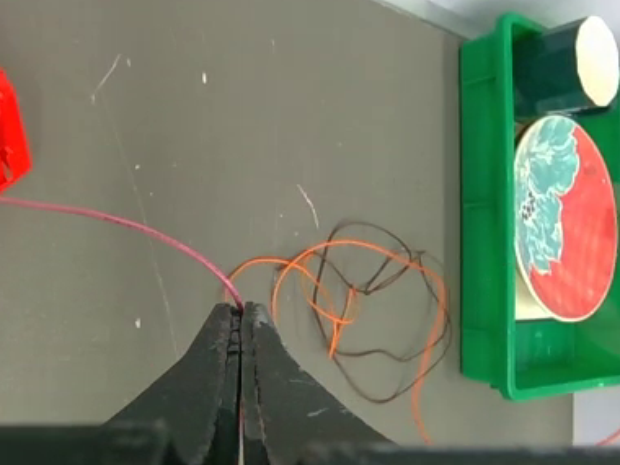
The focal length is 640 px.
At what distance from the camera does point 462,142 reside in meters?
0.673

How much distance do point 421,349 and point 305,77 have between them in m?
0.277

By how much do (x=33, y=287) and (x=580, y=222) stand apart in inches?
23.72

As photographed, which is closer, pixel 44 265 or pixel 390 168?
pixel 44 265

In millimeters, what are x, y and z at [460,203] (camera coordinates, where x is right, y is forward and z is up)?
(152, 671, 30)

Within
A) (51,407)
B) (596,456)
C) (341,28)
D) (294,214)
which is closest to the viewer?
(596,456)

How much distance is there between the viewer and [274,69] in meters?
0.516

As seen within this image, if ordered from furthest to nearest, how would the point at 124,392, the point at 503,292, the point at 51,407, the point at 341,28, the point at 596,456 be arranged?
the point at 503,292 > the point at 341,28 > the point at 124,392 > the point at 51,407 > the point at 596,456

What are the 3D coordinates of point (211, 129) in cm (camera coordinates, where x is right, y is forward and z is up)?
(-7.4, 47.2, 7.7)

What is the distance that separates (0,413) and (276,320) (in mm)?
216

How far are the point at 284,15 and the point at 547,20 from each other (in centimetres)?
35.0

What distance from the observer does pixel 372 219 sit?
58.3 cm

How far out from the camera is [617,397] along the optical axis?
806 millimetres

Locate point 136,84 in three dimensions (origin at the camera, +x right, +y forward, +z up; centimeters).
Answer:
(-12.1, 43.3, 10.3)

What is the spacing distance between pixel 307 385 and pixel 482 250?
1.883 ft

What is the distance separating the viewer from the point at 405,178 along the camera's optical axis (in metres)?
0.617

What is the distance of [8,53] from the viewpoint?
0.375 m

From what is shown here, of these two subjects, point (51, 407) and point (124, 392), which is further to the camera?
point (124, 392)

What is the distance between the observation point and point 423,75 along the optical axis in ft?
2.108

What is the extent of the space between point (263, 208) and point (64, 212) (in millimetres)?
161

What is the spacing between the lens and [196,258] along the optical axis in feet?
1.497

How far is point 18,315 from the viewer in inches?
14.60

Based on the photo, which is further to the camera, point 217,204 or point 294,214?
point 294,214
